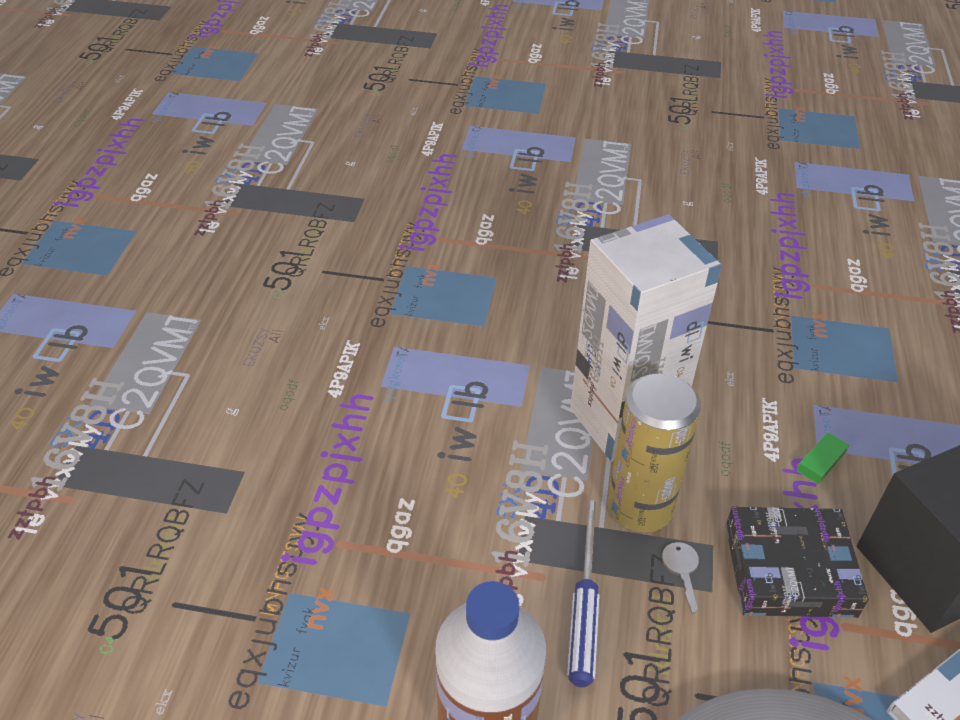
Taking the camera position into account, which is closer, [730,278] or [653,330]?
[653,330]

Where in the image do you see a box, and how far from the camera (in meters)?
[795, 562], 0.723 meters

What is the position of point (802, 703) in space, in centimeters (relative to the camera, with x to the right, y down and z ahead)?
(21.7, 23.1, 65.7)

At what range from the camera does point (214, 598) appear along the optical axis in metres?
0.726

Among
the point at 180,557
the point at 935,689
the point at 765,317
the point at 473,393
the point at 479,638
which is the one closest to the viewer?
the point at 479,638

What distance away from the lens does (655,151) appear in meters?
1.143

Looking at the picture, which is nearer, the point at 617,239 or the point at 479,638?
the point at 479,638

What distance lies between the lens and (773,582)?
71.0 centimetres

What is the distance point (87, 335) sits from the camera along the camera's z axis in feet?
3.009

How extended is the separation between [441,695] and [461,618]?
6.1cm

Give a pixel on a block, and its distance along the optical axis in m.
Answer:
[822,458], 0.813 m

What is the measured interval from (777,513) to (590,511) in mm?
143

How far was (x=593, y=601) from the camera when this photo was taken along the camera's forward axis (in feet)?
2.326

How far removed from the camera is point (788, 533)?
740 mm

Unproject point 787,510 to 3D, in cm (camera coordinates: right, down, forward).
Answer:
(23.8, 11.6, 75.5)

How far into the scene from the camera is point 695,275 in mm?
701

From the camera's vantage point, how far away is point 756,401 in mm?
871

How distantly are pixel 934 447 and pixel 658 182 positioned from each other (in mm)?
425

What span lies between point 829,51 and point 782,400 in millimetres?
664
